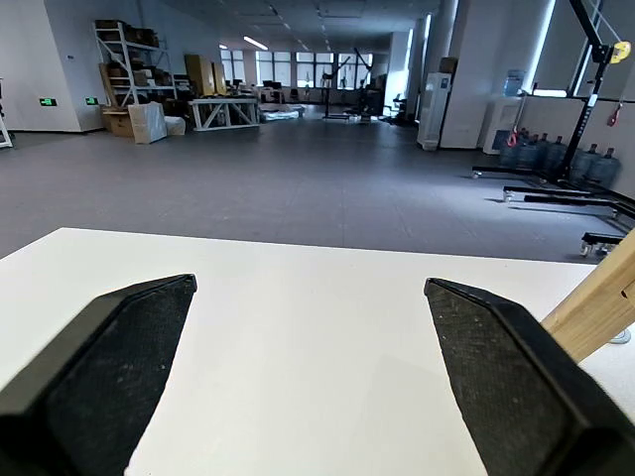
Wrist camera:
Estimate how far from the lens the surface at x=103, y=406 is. Relative to the camera, the surface at x=103, y=406 sits at a depth of 60 mm.
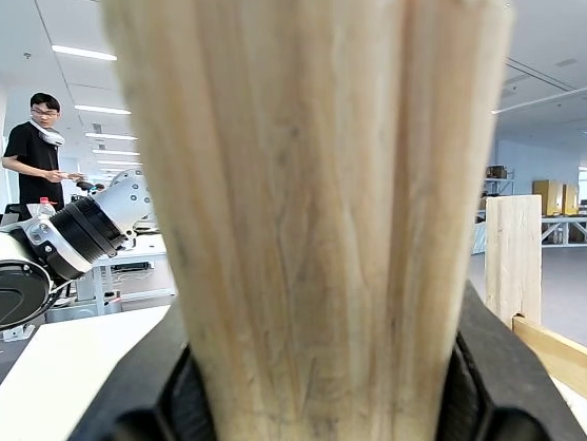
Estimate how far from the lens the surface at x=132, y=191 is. Relative to the camera, the surface at x=132, y=191 sits at a depth of 339 mm.
